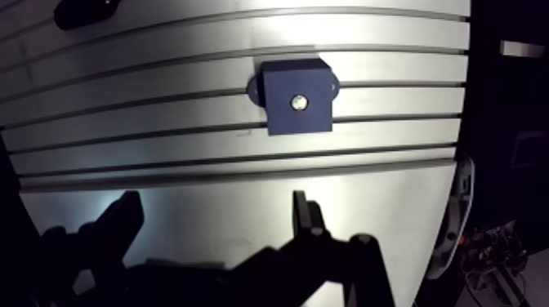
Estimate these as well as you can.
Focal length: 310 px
Operator: How far are pixel (228, 241) and pixel (369, 212) from each other? Answer in centimeters. No need to be exact. Number only.
Robot: 24
Operator: Is pixel (282, 16) at a shallower depth than pixel (368, 177)? Return a boolean.
Robot: true
Operator: Say the depth of pixel (369, 212). Answer in centimeters. No need to be exact. Number only.
Robot: 49
